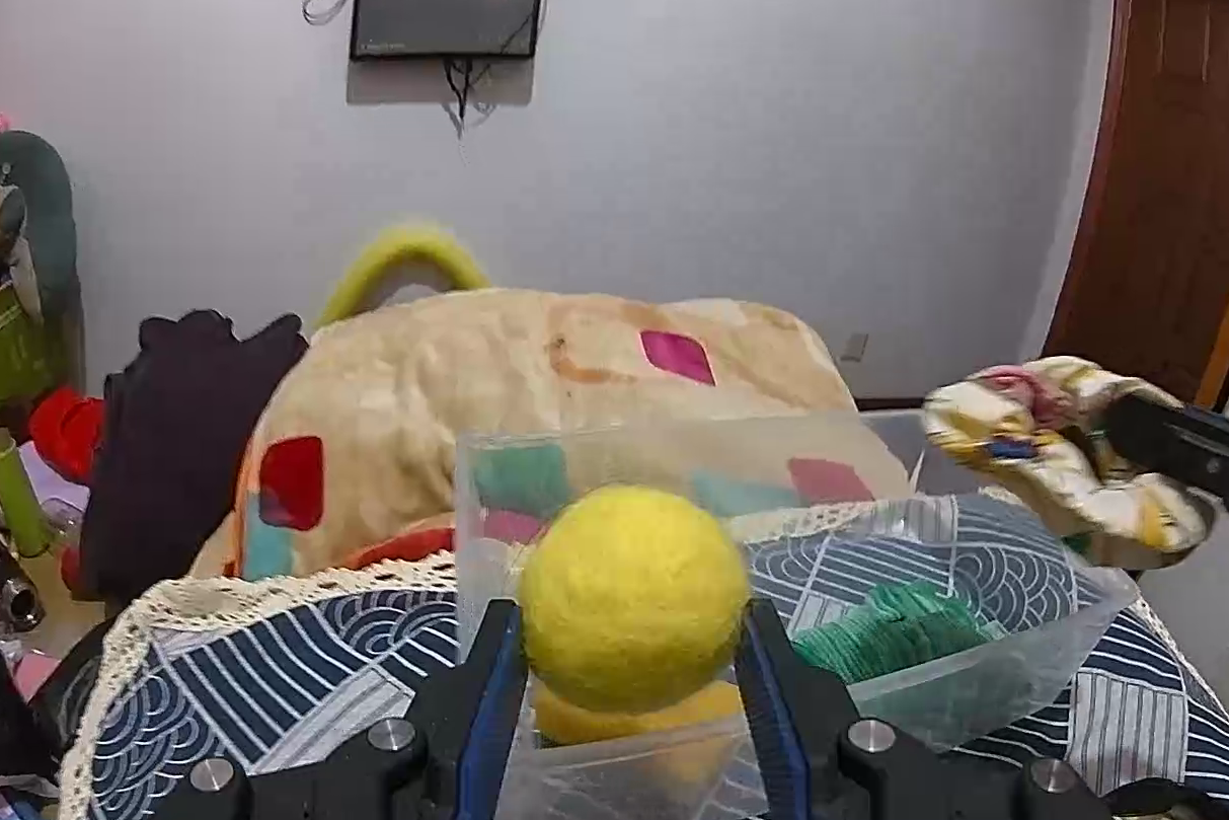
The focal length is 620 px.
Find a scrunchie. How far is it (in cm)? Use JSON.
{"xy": [1050, 455], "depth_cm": 14.0}
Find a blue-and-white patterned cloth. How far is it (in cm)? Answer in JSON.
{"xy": [229, 698], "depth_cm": 20.9}
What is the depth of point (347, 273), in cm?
130.8
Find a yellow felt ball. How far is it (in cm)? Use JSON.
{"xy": [634, 597], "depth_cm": 10.5}
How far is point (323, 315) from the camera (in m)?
1.338
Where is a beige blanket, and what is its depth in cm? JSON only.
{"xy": [533, 374], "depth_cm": 63.3}
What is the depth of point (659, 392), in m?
0.650
